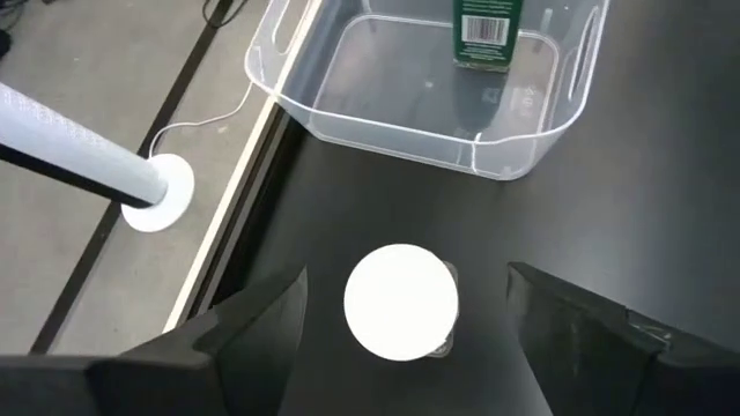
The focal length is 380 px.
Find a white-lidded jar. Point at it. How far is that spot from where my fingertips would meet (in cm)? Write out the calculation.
Where the fingertips would meet: at (408, 276), depth ≈ 11.0 cm
White-lidded jar: at (402, 303), depth ≈ 14.4 cm
Forward = object depth − fingertip depth = 14.4 − 11.0 = 3.4 cm
Right of the fingertips ≈ 0.1 cm
Down from the fingertips ≈ 1.6 cm
Distance = √(forward² + right² + down²) = √(3.4² + 0.1² + 1.6²) = 3.8 cm
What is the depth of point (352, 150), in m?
0.29
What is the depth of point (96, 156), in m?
1.03
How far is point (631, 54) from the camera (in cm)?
26.4
